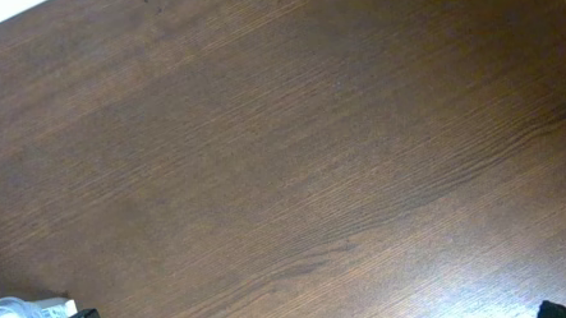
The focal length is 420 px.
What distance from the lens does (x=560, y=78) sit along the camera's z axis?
1.576 feet

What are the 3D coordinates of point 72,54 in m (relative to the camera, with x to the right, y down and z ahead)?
(-0.244, -0.121, 0.498)

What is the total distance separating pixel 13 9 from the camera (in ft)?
1.64

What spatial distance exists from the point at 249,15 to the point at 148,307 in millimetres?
349

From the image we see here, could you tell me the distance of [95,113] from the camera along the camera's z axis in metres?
0.48

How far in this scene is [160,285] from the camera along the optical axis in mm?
446

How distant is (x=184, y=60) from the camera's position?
49.4 centimetres

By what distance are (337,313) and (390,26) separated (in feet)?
1.11

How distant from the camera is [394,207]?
17.94 inches

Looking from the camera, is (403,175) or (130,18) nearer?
(403,175)

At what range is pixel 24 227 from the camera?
0.46m

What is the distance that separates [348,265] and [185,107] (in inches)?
10.00

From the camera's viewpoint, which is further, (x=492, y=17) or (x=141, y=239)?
(x=492, y=17)

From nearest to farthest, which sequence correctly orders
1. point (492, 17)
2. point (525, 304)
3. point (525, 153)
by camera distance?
point (525, 304), point (525, 153), point (492, 17)

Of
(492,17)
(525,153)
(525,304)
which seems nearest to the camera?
(525,304)

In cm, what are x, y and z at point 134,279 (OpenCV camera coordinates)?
(-15.9, 13.0, 44.7)

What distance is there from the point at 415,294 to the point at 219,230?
22.6cm

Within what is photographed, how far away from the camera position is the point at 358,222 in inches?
17.85

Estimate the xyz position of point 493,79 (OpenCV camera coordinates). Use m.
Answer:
(0.250, -0.094, 0.482)

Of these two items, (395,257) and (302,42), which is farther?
(302,42)

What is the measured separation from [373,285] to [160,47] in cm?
36.4

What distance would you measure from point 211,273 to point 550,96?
442 millimetres

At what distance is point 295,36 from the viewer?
497 mm
